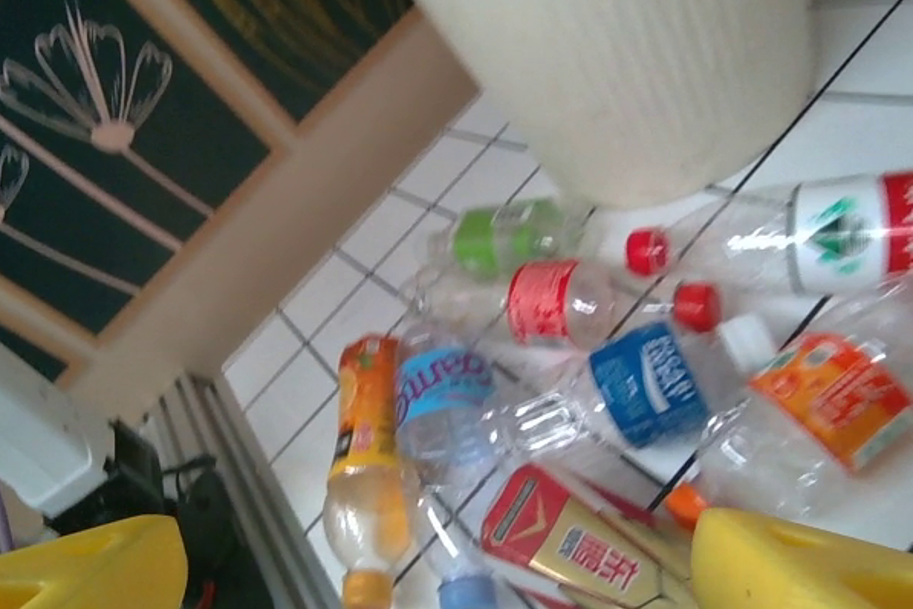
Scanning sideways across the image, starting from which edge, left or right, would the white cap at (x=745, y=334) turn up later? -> left
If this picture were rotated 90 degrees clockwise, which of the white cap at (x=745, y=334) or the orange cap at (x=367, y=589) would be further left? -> the orange cap
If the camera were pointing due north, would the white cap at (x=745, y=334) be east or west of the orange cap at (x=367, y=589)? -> east
